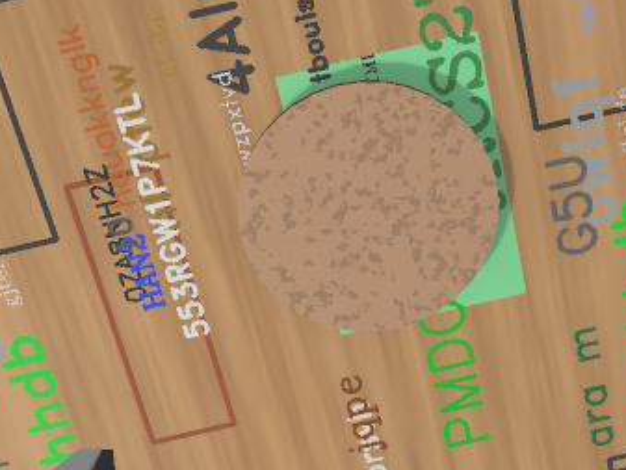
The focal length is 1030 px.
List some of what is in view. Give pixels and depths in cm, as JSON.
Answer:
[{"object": "coaster", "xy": [368, 205], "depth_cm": 33.5}]

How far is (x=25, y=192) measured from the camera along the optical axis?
0.338m

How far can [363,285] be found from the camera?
34.4 cm

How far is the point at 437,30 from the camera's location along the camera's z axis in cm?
32.1

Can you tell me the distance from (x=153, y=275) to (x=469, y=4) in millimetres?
136

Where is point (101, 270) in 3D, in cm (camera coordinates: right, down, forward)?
(-7.0, 1.2, 34.7)

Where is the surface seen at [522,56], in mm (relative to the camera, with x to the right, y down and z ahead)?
(67, -57, 323)

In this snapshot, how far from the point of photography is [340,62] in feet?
1.063

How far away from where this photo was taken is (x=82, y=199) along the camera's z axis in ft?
1.111

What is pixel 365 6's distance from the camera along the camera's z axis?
318mm

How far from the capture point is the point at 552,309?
1.155 ft

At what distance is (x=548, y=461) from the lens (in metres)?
0.372
